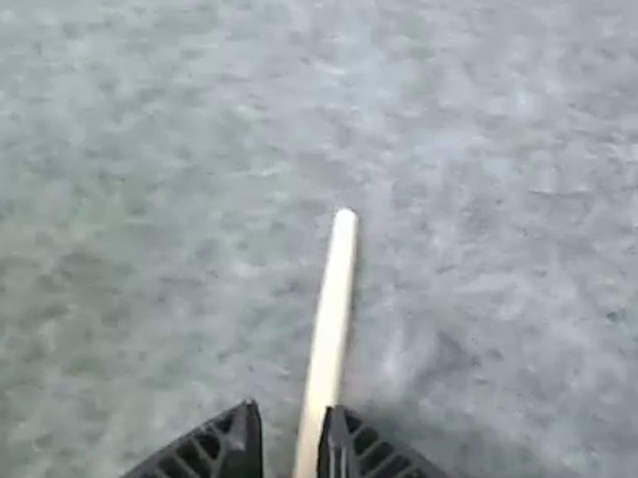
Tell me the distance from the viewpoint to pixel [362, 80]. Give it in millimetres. Roughly 182 mm
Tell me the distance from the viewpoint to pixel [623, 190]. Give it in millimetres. Roughly 158 mm
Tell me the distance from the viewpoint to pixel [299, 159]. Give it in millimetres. Roughly 170 mm
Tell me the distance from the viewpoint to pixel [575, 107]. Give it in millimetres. Roughly 171 mm
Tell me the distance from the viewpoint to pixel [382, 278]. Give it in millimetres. Roughly 150 mm
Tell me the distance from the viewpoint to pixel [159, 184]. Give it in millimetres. Roughly 170 mm
